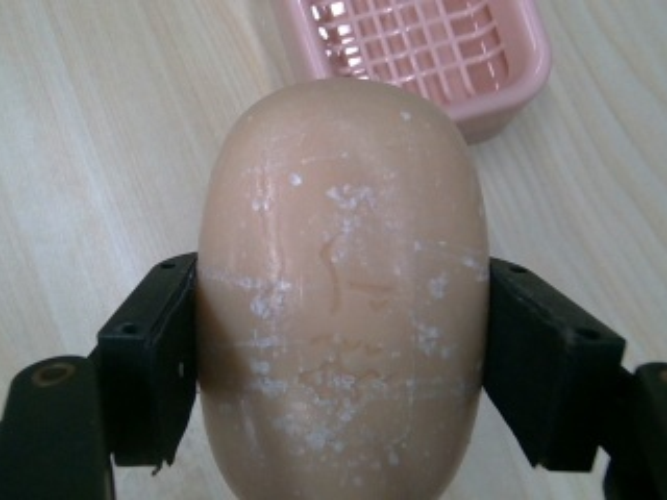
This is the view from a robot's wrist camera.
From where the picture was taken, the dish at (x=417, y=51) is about 182 mm away.
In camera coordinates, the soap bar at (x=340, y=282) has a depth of 69 mm.
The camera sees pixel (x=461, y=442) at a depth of 80 mm.
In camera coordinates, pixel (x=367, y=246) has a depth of 69 mm.
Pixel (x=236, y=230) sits 70 mm from the camera.
